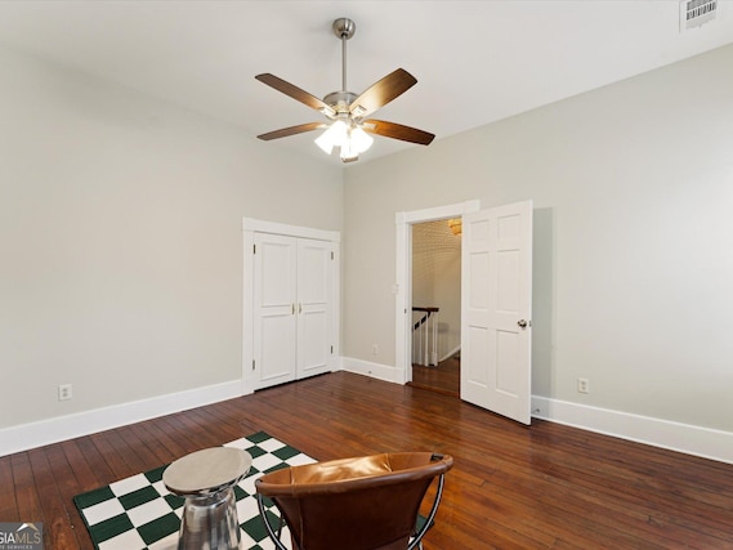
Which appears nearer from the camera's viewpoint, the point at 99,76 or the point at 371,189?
the point at 99,76

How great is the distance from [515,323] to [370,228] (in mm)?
2499

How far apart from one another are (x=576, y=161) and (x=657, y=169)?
64 cm

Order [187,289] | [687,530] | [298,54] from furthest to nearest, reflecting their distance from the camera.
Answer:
[187,289] > [298,54] > [687,530]

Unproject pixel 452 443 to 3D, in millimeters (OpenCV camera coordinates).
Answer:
(734, 1427, 2859)

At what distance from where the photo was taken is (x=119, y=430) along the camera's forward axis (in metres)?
3.10

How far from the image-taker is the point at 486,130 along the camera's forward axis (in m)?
3.89

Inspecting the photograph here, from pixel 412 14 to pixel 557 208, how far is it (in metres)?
2.22

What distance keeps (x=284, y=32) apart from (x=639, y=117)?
3061mm

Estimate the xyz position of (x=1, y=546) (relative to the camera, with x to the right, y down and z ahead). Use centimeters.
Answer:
(-185, 138, 176)

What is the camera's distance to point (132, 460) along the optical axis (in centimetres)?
260

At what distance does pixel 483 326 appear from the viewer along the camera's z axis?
3.74 meters

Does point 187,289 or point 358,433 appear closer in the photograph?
point 358,433

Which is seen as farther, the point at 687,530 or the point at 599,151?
the point at 599,151

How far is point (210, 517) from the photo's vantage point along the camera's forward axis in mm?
1414

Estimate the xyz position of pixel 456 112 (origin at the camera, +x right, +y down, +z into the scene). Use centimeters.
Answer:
(97, -174, 362)

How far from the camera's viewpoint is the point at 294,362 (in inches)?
184

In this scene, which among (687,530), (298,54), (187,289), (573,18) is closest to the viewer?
(687,530)

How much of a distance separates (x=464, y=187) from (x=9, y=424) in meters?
4.74

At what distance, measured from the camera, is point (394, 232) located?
474 cm

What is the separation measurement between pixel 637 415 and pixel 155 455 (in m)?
4.00

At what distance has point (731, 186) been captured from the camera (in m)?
2.57

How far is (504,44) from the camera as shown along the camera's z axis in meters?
2.58
